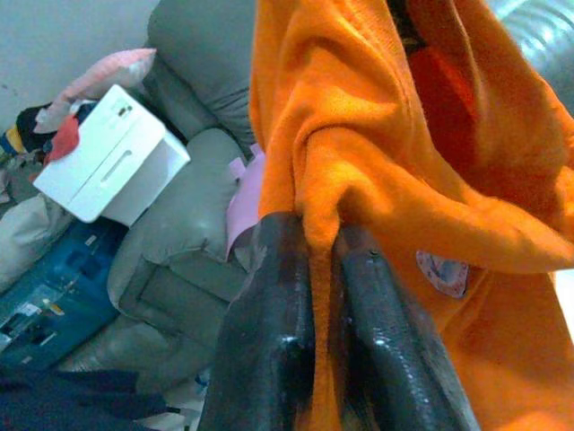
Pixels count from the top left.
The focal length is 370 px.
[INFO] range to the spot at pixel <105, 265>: 1011 mm
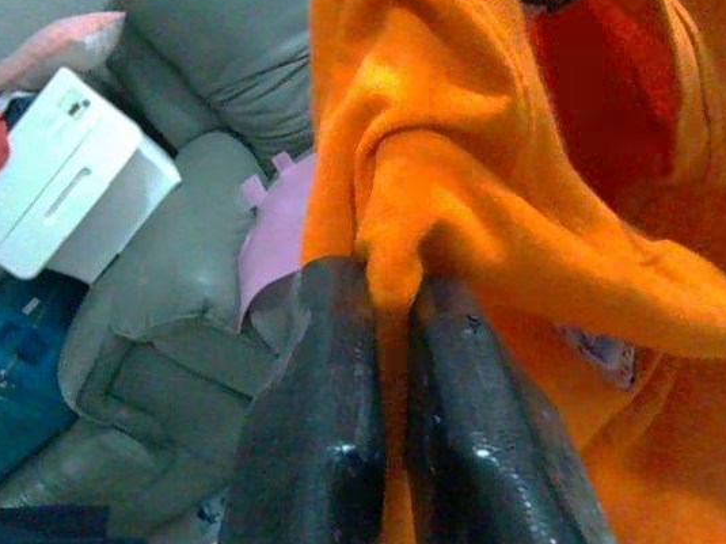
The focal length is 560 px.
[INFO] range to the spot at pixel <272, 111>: 1052 mm
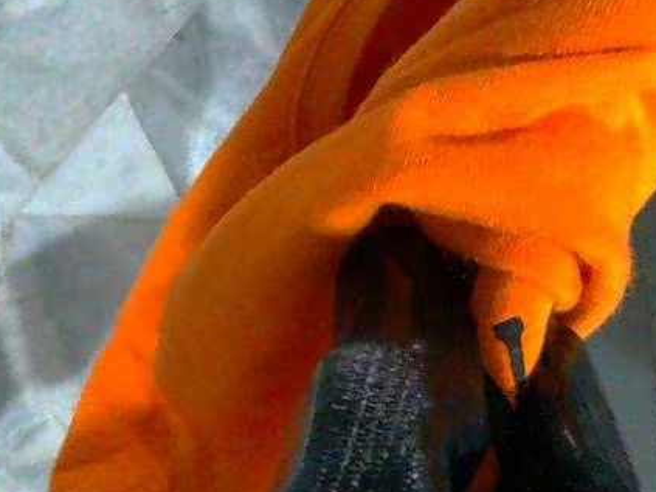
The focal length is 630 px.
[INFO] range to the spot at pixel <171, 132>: 776 mm
